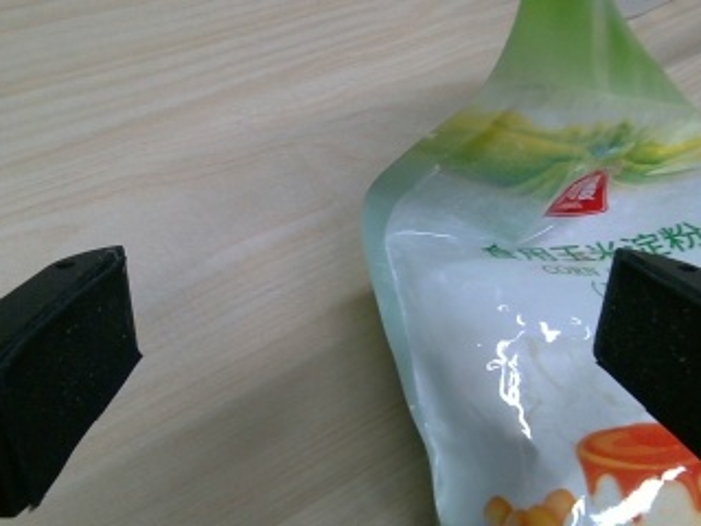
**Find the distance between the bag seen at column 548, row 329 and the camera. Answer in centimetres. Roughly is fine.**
Somewhere near 13 cm.

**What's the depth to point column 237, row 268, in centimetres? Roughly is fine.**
Roughly 16 cm.

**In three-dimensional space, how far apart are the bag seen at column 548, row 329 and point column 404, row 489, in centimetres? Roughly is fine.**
Estimated: 7 cm.

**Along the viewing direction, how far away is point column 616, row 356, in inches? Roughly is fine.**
The depth is 4 in.

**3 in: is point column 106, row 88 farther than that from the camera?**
Yes

